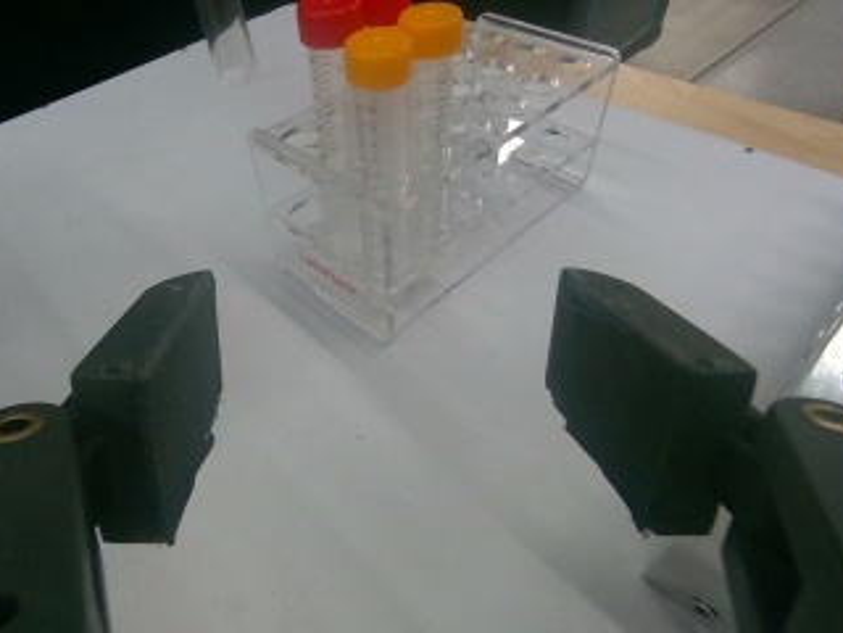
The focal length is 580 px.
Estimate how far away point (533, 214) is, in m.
0.29
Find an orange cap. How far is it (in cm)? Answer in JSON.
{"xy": [378, 46], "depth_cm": 17.0}
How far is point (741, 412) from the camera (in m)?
0.07
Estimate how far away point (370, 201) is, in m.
0.20
